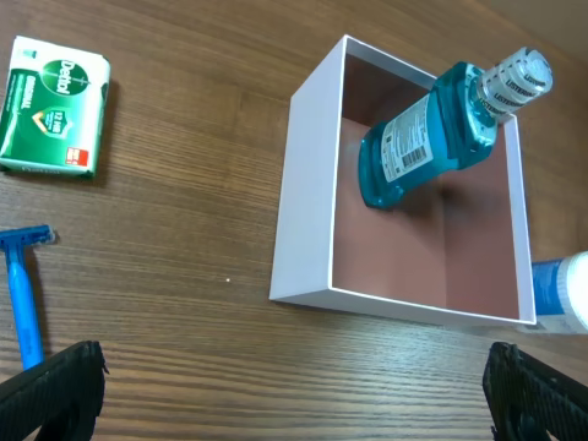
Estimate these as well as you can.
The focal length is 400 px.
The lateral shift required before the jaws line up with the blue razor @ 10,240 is 171 mm left.
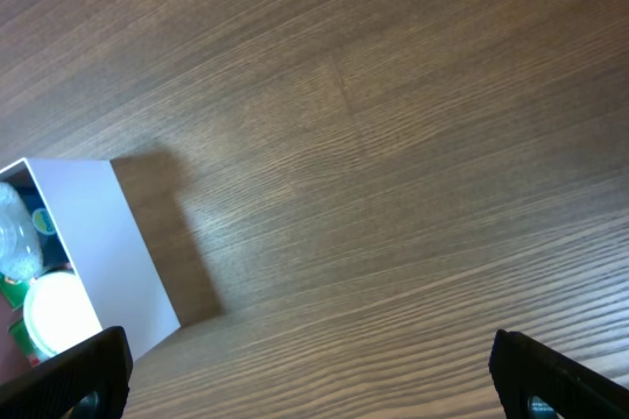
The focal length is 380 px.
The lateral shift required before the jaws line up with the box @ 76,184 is 222 mm left.
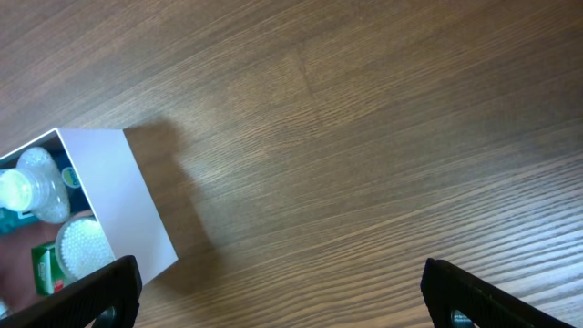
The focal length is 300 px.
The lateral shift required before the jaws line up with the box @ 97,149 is 223 mm left.
